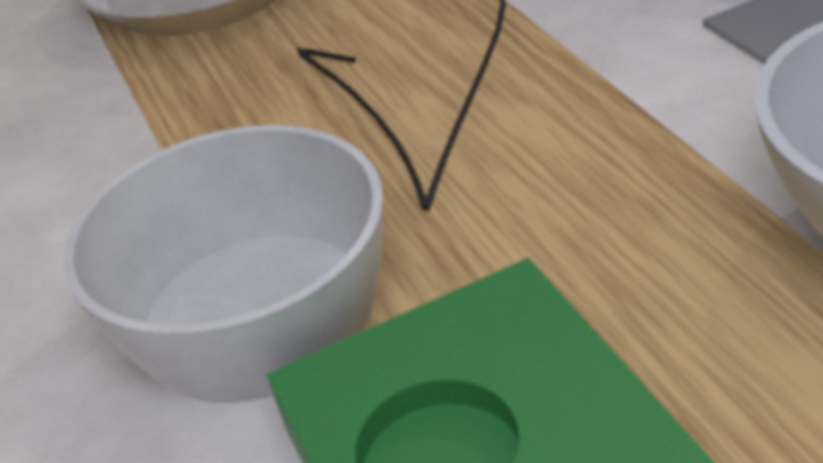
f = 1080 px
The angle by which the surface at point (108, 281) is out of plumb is 14 deg.
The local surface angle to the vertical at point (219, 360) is 12 deg.
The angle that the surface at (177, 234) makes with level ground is 74 deg.
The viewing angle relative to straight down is 51 deg.
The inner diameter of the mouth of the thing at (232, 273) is 10.8 centimetres.
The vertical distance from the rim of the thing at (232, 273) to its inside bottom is 4.6 centimetres.
